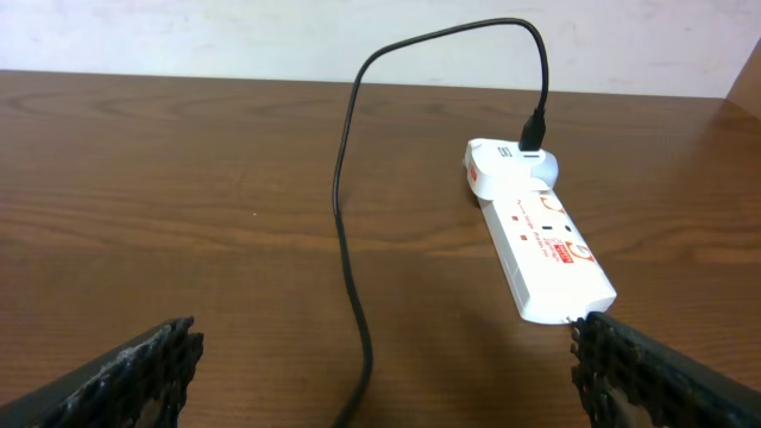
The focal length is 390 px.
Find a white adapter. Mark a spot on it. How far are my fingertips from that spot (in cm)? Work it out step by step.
Where the fingertips would meet: pixel (376, 353), depth ≈ 9.5 cm
White adapter: pixel (561, 289), depth ≈ 25.1 cm
Forward = object depth - fingertip depth = 25.1 - 9.5 = 15.6 cm
Right of the fingertips ≈ 12.1 cm
Down from the fingertips ≈ 1.6 cm
Distance = √(forward² + right² + down²) = √(15.6² + 12.1² + 1.6²) = 19.8 cm
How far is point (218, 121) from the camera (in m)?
0.474
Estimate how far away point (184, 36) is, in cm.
53.2
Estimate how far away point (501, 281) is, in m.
0.286
